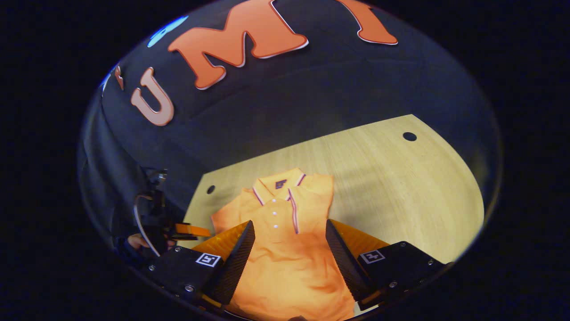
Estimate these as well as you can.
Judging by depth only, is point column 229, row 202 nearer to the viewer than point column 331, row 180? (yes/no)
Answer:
no
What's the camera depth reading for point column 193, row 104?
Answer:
0.376 meters
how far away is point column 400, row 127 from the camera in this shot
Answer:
0.386 meters
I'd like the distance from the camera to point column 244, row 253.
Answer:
0.098 meters
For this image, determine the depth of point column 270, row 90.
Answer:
0.361 meters
